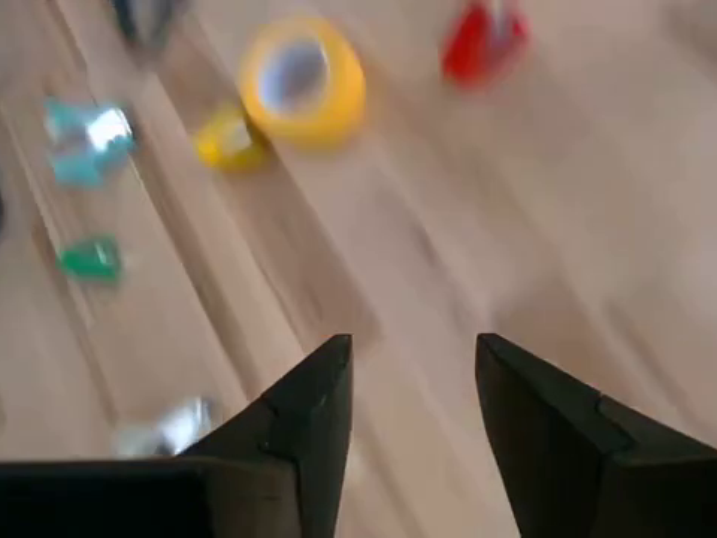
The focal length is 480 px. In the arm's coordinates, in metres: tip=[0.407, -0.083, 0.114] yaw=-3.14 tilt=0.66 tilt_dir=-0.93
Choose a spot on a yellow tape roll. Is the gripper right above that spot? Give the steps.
Yellow tape roll: at (302, 78)
Spot straight below the gripper: (509, 347)
Error right in the picture ≈ -0.104 m
Error up in the picture ≈ 0.145 m
Picture right, in the arm's axes = (cos(yaw), sin(yaw)) = (cos(-3.14), sin(-3.14)) = (-1.000, -0.002)
Picture up, in the arm's axes = (-sin(yaw), cos(yaw)) = (0.002, -1.000)
Move = error right × picture right + error up × picture up = -0.104 × (-1.000, -0.002) + 0.145 × (0.002, -1.000) = (0.104, -0.145) m
New position = tip + move = (0.407, -0.083) + (0.104, -0.145) = (0.511, -0.228) m
Distance to move = √(0.104² + (-0.145)²) = 0.178 m
Lined up (within 0.02 m)? 0.178 ≥ 0.02, so no
